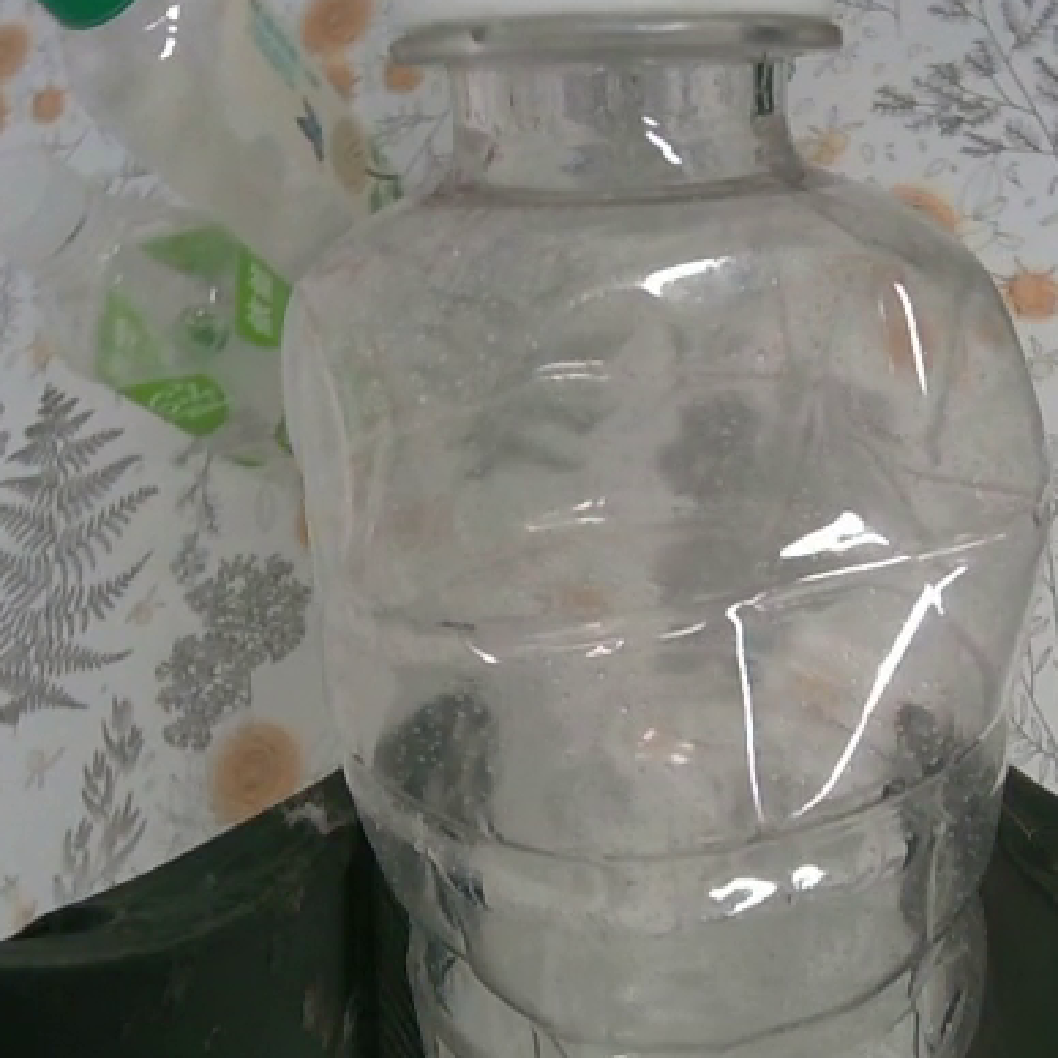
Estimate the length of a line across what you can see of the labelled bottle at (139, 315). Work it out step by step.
Real size ~ 6.4 cm
Endpoints: (101, 383), (198, 215)
Size in pixels = sqrt((198 - 101)**2 + (383 - 215)**2) = 194 px
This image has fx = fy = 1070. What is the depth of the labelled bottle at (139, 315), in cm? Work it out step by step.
Depth = focal length * real size / size in pixels = 1070 * 6.4 / 194 = 35.3 cm
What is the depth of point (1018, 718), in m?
0.353
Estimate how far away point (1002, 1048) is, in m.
0.089
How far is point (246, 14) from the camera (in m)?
0.354
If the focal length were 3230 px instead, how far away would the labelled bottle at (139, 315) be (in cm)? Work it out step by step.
Depth = focal length * real size / size in pixels = 3230 * 6.4 / 194 = 106.6 cm
